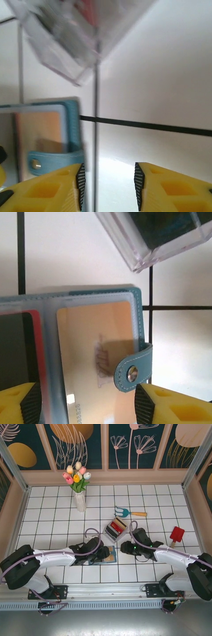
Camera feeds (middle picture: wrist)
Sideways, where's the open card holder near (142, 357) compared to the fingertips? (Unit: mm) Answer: Right by 35mm.
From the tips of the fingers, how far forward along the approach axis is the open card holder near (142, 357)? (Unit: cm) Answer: 3.4cm.
